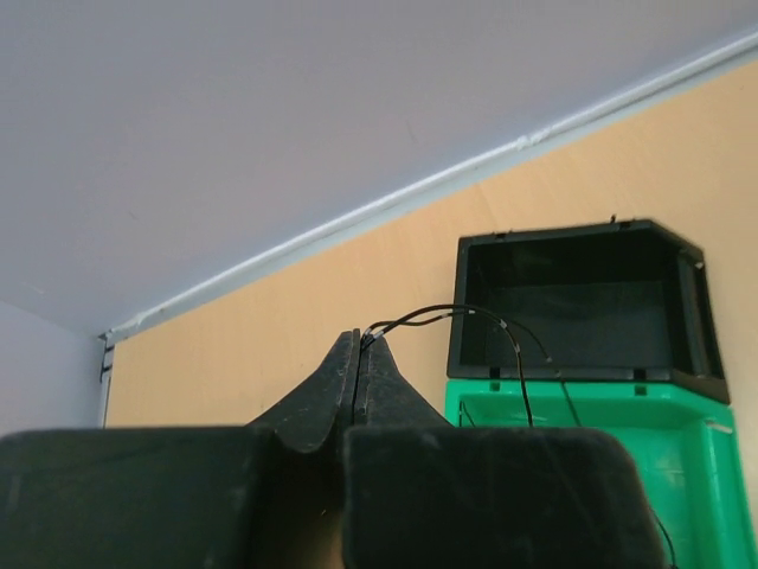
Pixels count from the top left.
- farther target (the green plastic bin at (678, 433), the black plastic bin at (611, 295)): the black plastic bin
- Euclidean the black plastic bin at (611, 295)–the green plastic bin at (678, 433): 11.6 cm
